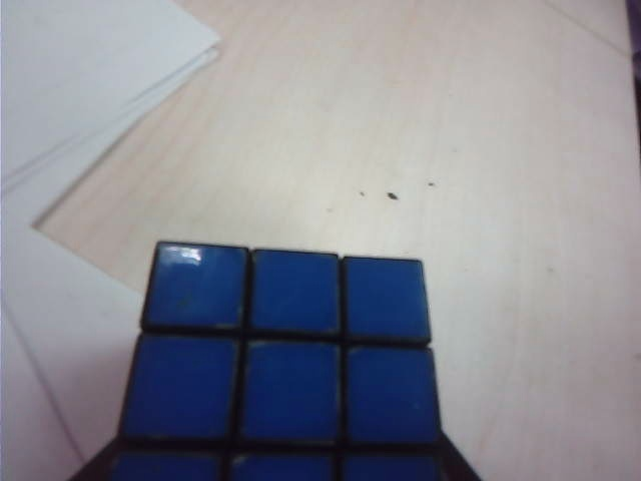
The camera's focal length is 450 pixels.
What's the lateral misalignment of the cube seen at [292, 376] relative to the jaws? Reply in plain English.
The side-to-side move that centers the gripper on the cube seen at [292, 376] is 0.1in to the right.
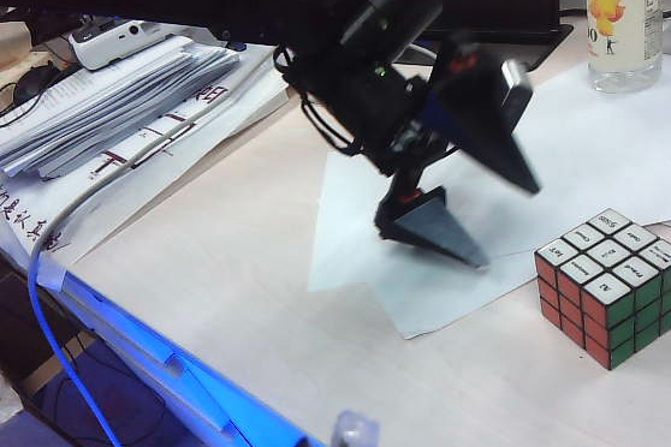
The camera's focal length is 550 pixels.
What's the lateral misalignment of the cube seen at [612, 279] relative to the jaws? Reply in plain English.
The side-to-side move that centers the gripper on the cube seen at [612, 279] is 5.3in to the right.
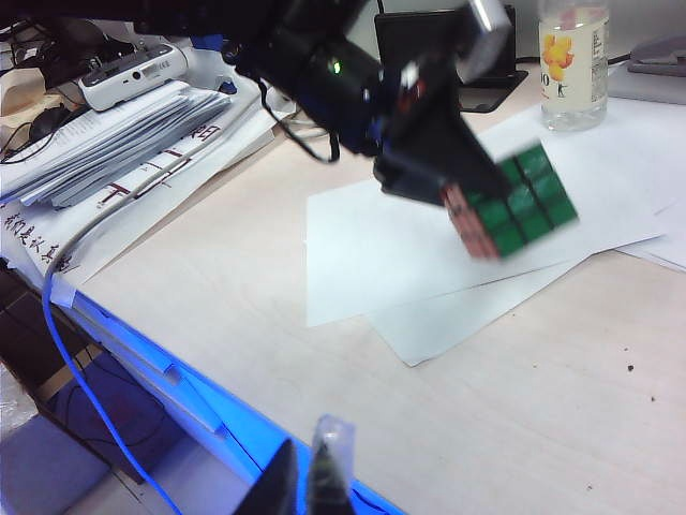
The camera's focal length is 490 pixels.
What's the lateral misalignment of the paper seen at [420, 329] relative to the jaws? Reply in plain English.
The side-to-side move that centers the gripper on the paper seen at [420, 329] is 2.4in to the right.
